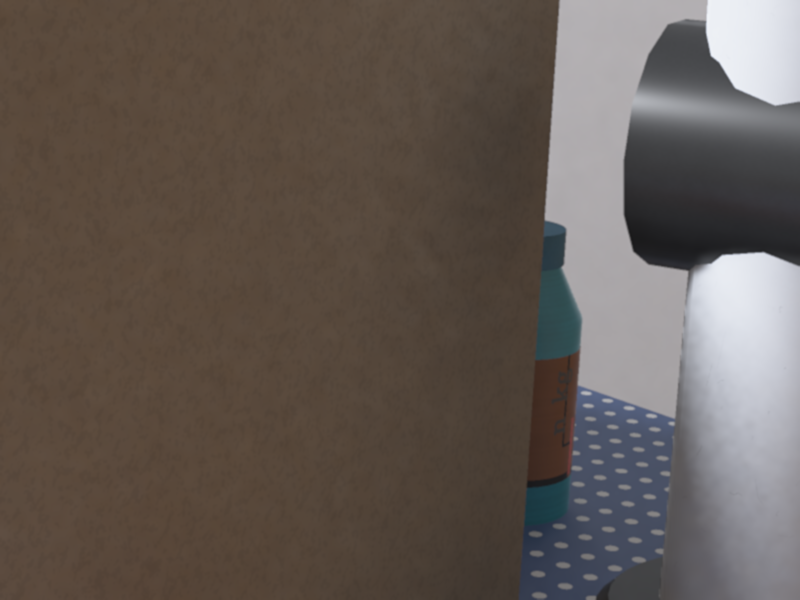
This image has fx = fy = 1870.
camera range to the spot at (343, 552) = 518 mm
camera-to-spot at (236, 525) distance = 470 mm
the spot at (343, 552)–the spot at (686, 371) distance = 108 mm
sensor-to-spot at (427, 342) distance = 538 mm
